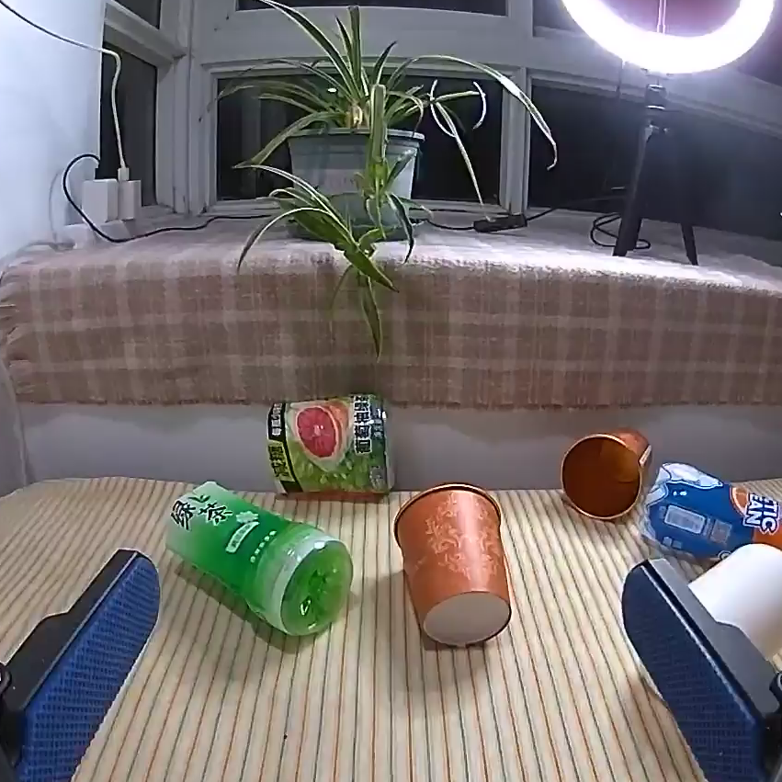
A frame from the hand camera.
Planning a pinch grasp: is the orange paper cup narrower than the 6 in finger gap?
Yes

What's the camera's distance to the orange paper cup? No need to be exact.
12 in

